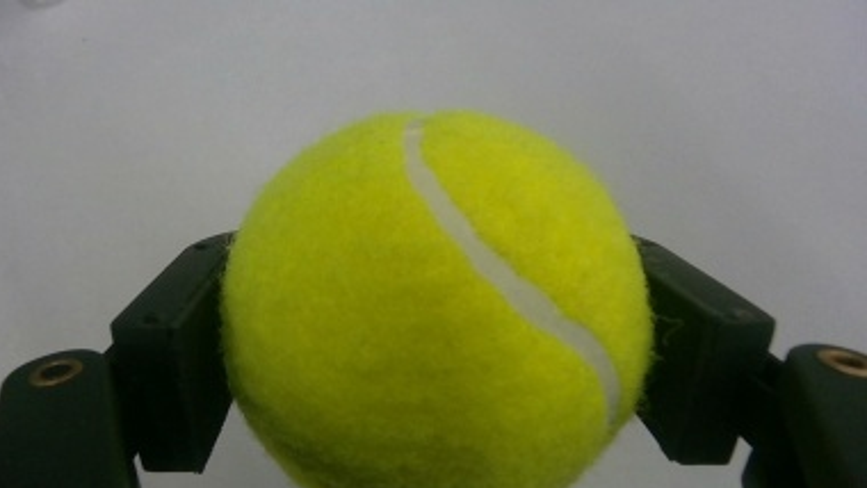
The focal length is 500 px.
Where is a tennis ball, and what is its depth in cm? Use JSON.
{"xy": [439, 318], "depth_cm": 6.3}
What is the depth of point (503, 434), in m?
0.064
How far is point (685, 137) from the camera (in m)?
0.183
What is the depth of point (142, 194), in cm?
19.2
